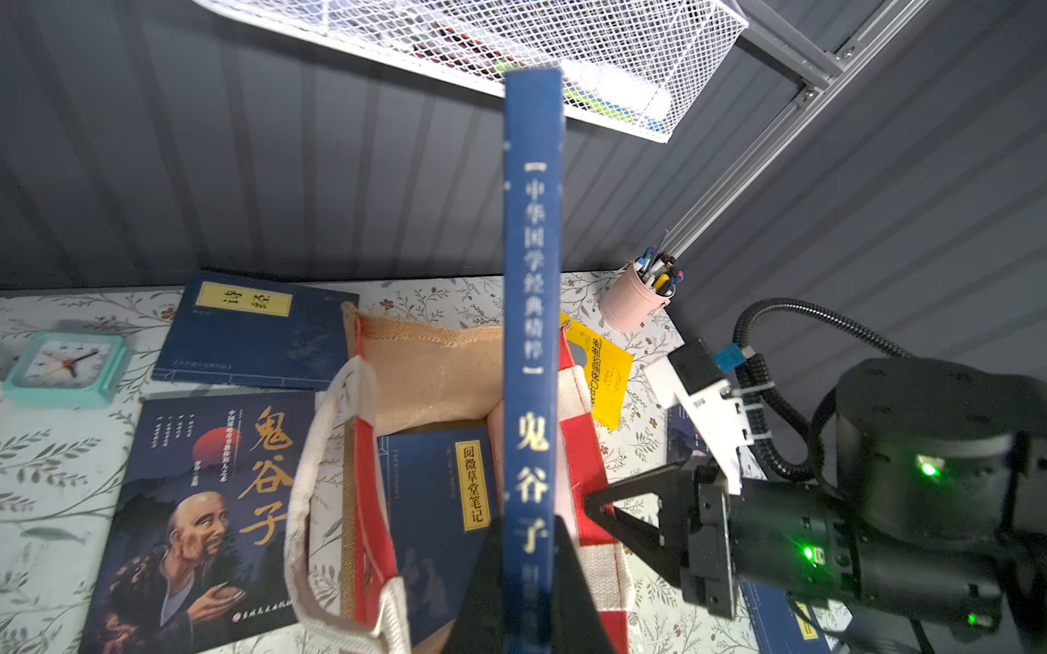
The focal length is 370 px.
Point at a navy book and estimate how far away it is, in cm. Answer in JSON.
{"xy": [256, 332], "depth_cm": 43.6}
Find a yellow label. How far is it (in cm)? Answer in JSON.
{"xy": [220, 296], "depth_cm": 43.8}
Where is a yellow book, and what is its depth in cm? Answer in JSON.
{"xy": [605, 362], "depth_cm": 65.3}
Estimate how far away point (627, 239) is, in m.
0.763
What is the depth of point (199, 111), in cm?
32.6
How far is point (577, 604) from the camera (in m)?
0.066
